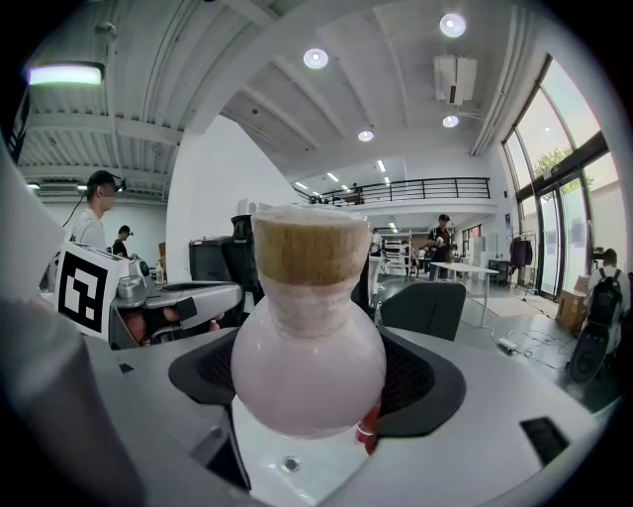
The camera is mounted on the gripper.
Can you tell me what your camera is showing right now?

A rounded, pale pink object with a narrow neck and a brownish upper part is close to the camera, with people, tables and tall windows in a big white room behind it.

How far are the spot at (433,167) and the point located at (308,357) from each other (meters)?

5.83 metres

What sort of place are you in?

A large, bright indoor workspace

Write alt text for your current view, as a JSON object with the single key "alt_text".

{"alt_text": "Fisheye view of a round-bottomed pinkish object with a brown upper part, in front of a busy white workspace with a railed upper level"}

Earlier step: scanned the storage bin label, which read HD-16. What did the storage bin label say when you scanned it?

HD-16

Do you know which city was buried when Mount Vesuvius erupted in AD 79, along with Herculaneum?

Pompeii was buried in that eruption.

